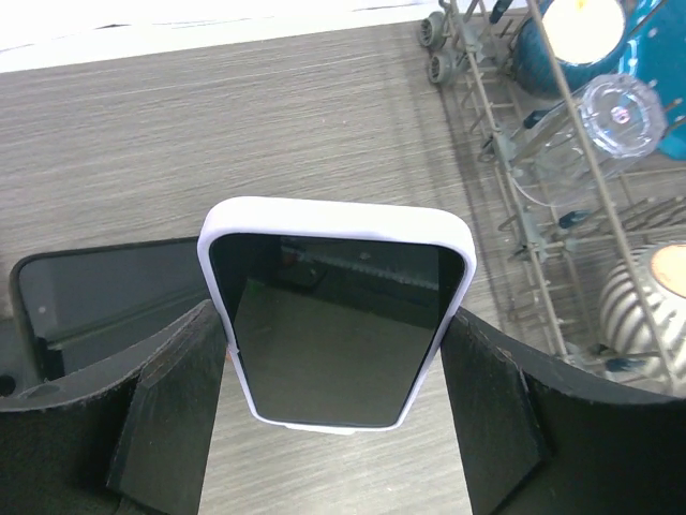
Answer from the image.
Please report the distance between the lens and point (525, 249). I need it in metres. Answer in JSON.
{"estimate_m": 0.322}
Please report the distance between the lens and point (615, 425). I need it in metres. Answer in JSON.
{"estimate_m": 0.054}
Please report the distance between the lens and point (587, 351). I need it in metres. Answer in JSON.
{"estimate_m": 0.356}
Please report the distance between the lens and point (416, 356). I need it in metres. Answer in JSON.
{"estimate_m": 0.150}
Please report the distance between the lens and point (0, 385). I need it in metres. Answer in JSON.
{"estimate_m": 0.311}
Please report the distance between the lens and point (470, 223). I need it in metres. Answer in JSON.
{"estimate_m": 0.406}
